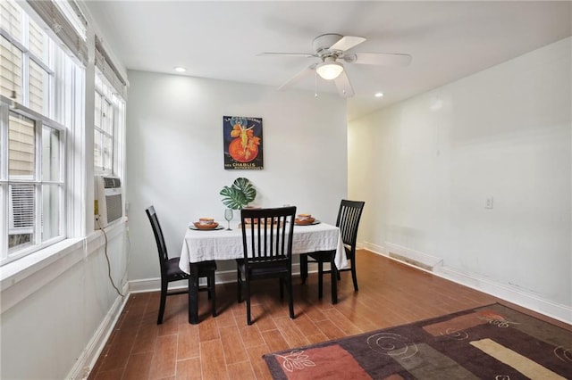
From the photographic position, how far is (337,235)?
9.14ft

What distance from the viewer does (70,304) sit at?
5.24 feet

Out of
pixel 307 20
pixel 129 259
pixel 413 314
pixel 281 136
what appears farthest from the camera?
pixel 281 136

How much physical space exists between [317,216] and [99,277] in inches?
101

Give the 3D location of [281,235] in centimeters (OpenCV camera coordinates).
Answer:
(-4, 41, 254)

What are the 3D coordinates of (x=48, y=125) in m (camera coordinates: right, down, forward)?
(-1.31, -0.36, 1.54)

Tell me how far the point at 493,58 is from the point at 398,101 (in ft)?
5.07

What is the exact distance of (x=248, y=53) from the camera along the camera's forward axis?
2684 mm

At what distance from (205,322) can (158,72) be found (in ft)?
8.90

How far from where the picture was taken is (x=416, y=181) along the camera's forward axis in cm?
410

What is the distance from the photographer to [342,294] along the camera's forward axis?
10.0 ft

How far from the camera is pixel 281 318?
2518mm

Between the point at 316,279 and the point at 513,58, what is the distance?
324 cm

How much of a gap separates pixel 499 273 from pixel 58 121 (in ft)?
13.4

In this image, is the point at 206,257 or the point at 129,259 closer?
the point at 206,257

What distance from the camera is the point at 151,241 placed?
318 cm

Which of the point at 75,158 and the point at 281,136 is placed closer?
the point at 75,158

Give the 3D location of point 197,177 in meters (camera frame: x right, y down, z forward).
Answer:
(-1.07, -0.14, 3.34)

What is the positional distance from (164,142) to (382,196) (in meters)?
3.52

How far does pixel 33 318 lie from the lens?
4.05 ft

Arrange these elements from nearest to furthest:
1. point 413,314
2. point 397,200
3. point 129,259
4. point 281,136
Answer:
point 413,314 < point 129,259 < point 281,136 < point 397,200

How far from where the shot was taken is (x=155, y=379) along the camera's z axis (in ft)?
5.65

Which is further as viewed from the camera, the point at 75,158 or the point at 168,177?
the point at 168,177
